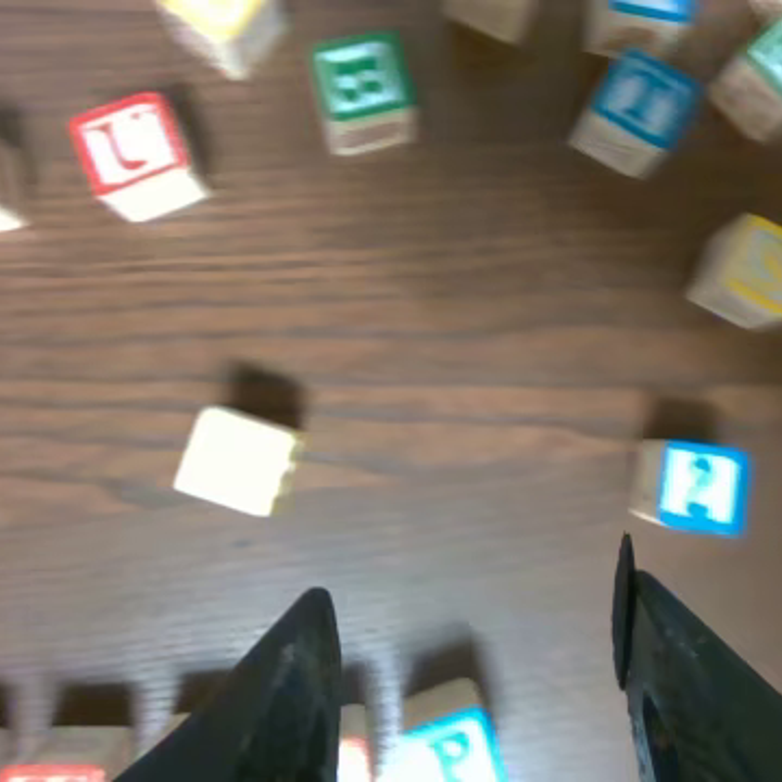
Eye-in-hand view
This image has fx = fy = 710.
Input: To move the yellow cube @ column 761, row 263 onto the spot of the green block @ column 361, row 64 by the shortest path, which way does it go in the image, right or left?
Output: left
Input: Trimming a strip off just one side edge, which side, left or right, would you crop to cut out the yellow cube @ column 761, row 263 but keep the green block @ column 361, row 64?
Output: right
